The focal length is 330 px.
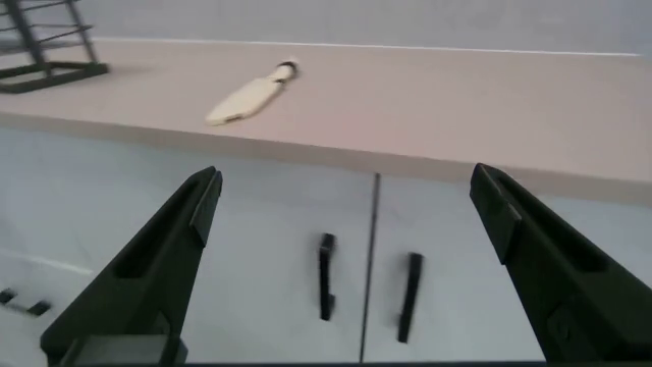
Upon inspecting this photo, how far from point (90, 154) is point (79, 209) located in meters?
0.107

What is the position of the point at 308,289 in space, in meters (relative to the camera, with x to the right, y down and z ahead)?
(-0.018, 0.125, 0.393)

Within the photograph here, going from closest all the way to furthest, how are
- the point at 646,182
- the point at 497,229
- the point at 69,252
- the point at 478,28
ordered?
the point at 497,229, the point at 646,182, the point at 69,252, the point at 478,28

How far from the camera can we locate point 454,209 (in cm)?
28.9

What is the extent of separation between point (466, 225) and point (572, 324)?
0.234 m

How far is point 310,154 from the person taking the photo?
11.07 inches

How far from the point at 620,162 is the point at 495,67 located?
0.279 m

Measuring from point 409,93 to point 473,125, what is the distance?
9.2 centimetres

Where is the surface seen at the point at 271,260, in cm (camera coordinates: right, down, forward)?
(-5.9, 8.9, 38.1)

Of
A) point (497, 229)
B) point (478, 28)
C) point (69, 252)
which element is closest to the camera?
point (497, 229)

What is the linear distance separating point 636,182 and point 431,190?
14.1cm

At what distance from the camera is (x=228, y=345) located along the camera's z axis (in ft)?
1.640

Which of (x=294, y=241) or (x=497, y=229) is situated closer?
(x=497, y=229)

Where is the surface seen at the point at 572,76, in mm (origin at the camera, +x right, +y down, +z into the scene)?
(351, -149, 467)

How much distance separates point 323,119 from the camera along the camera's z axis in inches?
12.22

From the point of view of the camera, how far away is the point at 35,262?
0.543 m

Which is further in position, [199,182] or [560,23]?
[560,23]

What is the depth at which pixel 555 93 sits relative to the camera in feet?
1.293

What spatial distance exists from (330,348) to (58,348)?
16.84 inches

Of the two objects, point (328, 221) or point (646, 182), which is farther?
point (328, 221)

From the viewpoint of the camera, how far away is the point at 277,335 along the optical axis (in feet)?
1.491

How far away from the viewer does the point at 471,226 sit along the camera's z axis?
0.295m

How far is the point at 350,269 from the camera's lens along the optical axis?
0.358 m
